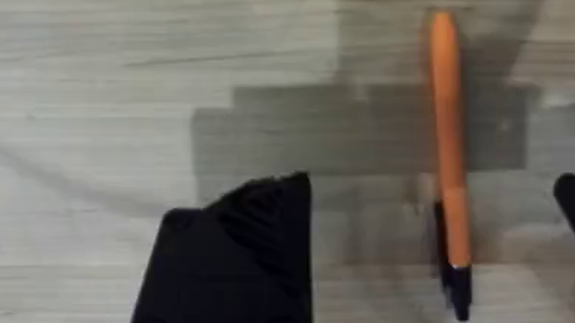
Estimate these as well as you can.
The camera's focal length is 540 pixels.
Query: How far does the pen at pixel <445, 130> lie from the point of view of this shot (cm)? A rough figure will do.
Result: approx. 21 cm
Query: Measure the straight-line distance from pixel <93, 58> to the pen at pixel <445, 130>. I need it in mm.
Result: approx. 139 mm
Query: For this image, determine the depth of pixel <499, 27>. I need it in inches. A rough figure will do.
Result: approx. 8 in
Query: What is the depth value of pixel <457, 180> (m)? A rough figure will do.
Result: approx. 0.22 m
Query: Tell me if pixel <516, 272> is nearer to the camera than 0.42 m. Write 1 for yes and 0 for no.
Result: 1
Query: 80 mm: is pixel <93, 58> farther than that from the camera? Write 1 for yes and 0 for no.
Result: 1
